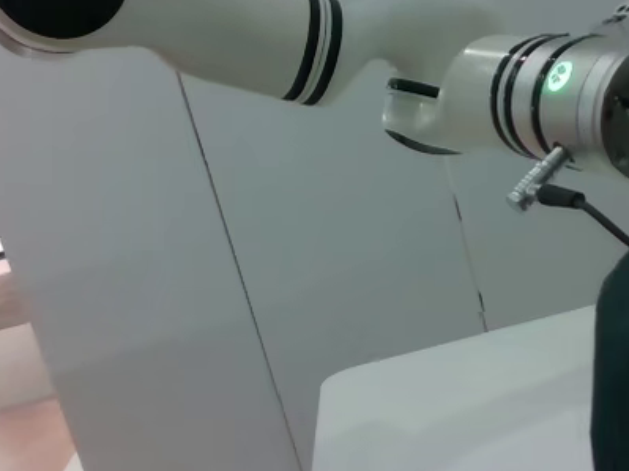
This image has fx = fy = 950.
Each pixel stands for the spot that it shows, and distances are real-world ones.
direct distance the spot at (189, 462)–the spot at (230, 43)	1.30 m
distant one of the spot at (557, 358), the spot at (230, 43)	The spot at (557, 358)
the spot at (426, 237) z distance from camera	1.52 m
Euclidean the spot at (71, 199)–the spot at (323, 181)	0.41 m
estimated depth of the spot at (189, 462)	1.67 m
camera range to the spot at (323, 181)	1.53 m
